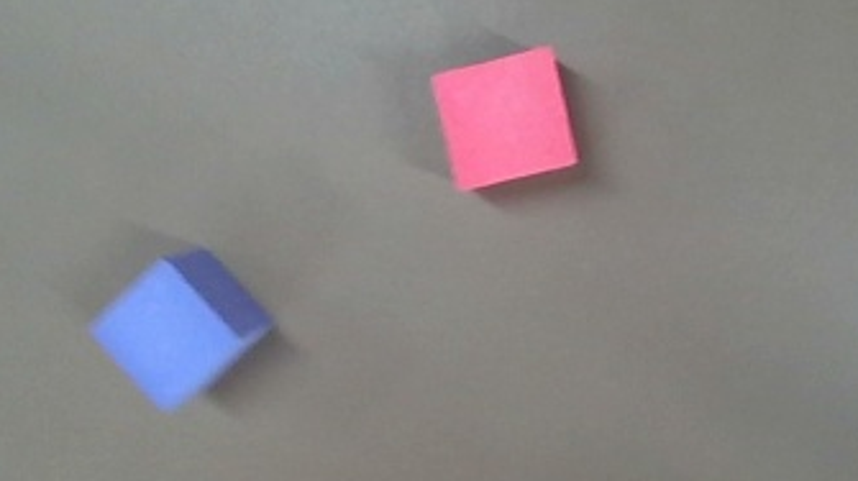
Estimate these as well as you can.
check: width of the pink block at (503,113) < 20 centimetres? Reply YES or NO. YES
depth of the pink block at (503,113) The range from the camera to the pink block at (503,113) is 49.6 centimetres.
